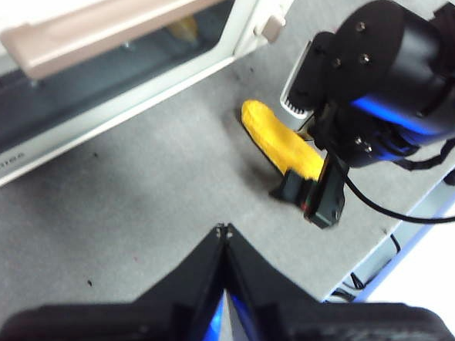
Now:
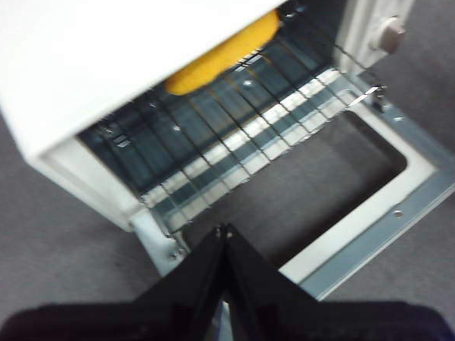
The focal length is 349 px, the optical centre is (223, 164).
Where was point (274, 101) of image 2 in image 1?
[153, 71]
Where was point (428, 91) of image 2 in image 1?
hidden
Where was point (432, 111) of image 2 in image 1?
hidden
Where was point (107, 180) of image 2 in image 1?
out of view
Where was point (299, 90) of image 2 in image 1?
[182, 64]
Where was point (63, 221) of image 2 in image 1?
out of view
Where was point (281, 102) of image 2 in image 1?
[161, 74]
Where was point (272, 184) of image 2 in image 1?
[144, 162]
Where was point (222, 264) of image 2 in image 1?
on the gripper
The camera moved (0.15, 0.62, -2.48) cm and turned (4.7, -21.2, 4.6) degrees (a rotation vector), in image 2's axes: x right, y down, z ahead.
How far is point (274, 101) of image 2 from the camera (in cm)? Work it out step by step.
Match in image 1: (153, 71)
Lens distortion: small
Without the rotation = (153, 71) rotated by (-4.7, 21.2, -4.6) degrees = (278, 103)
Parallax in x = 278 − 274 = 4 px, too small to triangulate
Depth ≈ 37.0 cm
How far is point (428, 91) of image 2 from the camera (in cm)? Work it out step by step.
Match in image 1: hidden, so can't triangulate
Depth ≈ 42.3 cm
